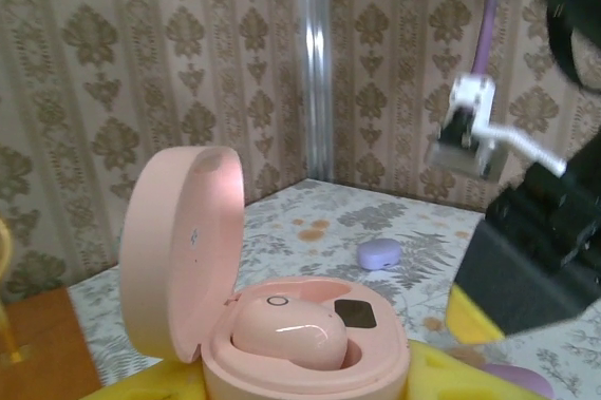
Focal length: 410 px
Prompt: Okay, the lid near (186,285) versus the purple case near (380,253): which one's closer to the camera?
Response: The closer one is the lid.

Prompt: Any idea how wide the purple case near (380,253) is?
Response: 5.6 centimetres

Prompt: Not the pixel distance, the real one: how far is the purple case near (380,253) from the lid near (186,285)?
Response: Approximately 45.8 centimetres.

